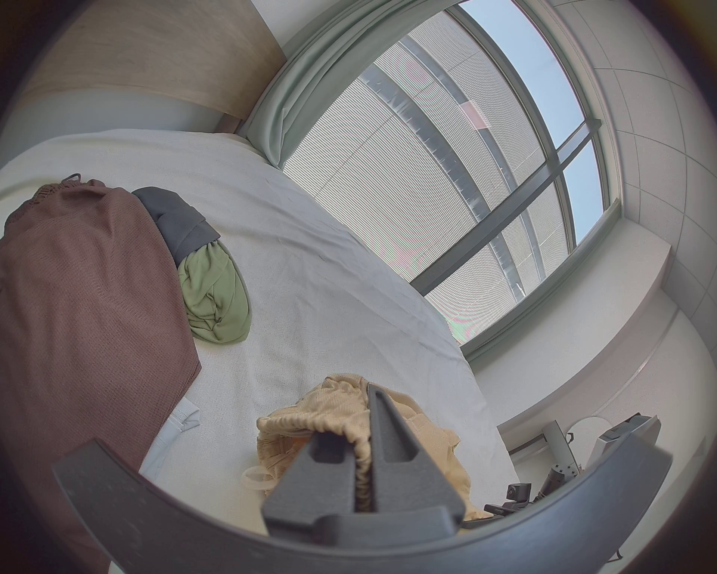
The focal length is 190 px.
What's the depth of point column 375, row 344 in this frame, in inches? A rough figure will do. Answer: 18
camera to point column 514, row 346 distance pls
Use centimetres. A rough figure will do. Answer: 155
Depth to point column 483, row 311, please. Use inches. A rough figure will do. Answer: 66
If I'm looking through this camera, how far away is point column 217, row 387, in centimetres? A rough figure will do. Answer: 17
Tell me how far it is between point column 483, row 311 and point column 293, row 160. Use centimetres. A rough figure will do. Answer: 198
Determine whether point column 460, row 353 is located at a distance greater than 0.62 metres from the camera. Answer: Yes
